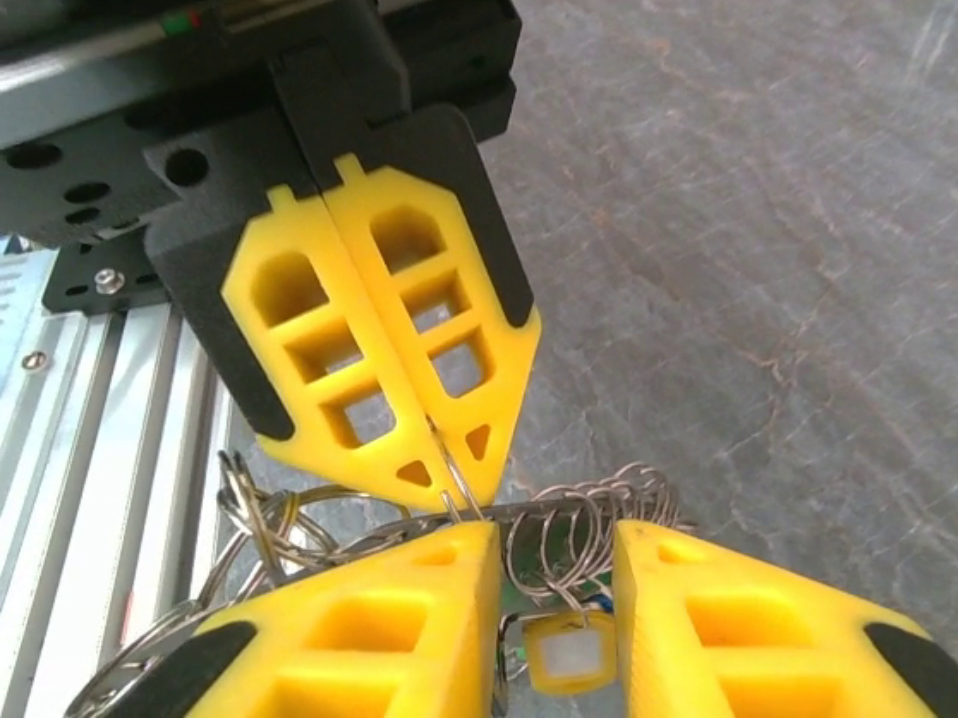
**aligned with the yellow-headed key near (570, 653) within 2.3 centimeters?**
no

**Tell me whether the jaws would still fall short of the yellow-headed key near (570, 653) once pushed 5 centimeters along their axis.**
no

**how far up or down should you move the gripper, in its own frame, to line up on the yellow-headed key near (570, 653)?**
5.6 centimeters down

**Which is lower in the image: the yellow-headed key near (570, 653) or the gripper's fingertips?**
the yellow-headed key near (570, 653)

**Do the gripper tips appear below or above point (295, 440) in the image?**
below

